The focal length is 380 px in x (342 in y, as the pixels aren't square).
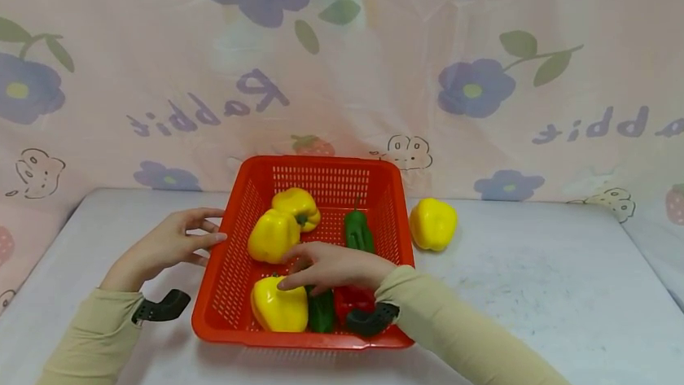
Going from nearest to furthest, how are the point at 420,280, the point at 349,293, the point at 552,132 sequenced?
1. the point at 420,280
2. the point at 349,293
3. the point at 552,132

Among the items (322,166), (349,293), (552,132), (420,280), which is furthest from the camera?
(322,166)

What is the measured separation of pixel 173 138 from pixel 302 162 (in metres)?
0.209

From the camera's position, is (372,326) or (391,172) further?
(391,172)

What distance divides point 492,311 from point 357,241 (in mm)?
229

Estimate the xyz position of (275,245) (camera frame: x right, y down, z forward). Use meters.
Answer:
(-0.098, 0.087, 0.556)

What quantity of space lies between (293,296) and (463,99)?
37.6 centimetres

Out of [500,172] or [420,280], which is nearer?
[420,280]

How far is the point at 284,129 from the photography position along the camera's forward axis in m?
0.594

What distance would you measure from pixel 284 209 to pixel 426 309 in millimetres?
304

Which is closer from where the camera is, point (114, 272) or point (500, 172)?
point (114, 272)

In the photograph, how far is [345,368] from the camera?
0.497 metres

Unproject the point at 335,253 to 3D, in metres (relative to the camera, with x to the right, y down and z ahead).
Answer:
(-0.008, 0.079, 0.444)

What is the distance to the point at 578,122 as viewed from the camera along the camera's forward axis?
21.52 inches

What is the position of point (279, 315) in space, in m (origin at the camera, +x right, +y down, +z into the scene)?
(-0.080, 0.175, 0.489)

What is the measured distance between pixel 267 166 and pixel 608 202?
0.632 meters

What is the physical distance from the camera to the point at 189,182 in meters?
0.700

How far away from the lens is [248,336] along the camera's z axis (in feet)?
1.374

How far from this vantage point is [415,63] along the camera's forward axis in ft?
1.590

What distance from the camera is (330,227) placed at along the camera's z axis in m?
0.681

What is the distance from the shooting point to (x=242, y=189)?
1.939 feet

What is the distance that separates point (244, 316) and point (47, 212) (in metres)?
0.379

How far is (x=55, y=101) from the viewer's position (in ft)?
1.726
